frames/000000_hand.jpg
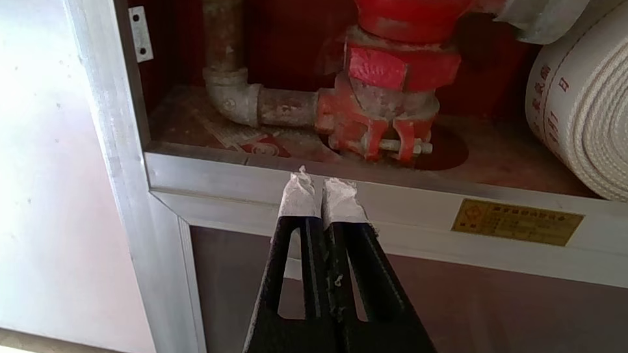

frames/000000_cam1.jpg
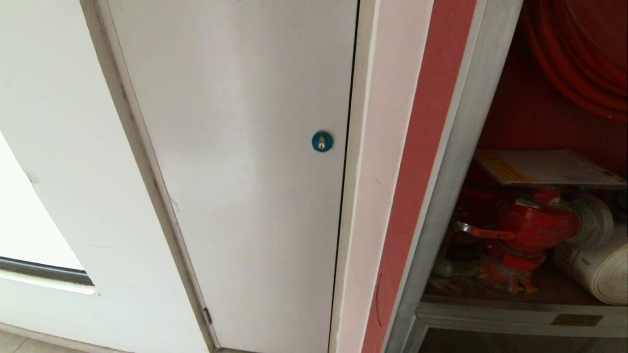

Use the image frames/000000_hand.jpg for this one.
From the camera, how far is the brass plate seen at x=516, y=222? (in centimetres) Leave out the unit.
32.9
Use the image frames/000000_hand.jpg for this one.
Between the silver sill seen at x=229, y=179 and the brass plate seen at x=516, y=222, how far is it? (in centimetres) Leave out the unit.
23.3
